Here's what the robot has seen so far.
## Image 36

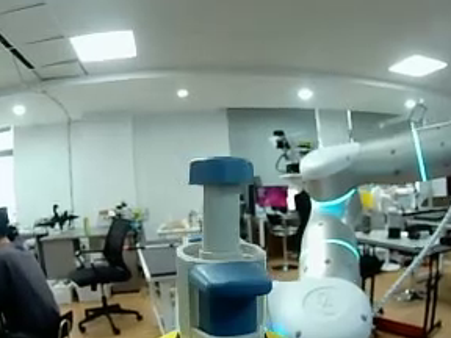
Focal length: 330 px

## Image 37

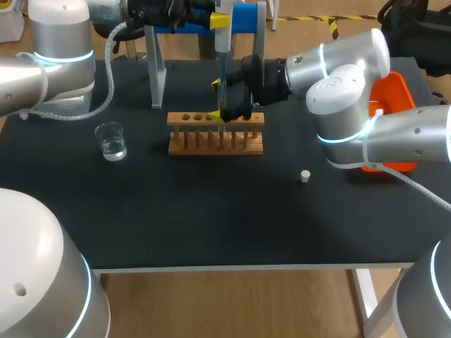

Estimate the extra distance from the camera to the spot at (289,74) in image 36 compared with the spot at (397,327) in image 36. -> 2.02 m
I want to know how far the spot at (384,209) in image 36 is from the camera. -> 4.19 m
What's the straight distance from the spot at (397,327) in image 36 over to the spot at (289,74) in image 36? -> 3.18 m
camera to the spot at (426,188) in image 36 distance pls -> 4.75 m
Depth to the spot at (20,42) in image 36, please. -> 2.44 m
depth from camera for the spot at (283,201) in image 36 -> 5.51 m
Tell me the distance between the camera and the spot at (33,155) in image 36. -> 4.78 m
